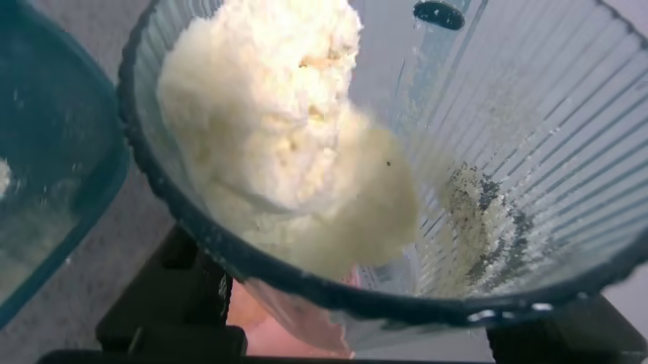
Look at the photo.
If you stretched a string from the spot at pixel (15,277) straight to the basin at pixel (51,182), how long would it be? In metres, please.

I get 0.050 metres.

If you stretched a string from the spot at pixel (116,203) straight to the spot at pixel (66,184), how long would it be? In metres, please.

I get 0.042 metres.

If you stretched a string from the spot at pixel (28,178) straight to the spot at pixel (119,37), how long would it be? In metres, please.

I get 0.139 metres.

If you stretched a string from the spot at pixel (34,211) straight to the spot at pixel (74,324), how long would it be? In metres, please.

I get 0.066 metres.

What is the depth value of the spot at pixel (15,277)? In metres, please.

About 0.164 metres.

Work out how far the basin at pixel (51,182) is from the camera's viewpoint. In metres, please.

The basin at pixel (51,182) sits about 0.177 metres away.

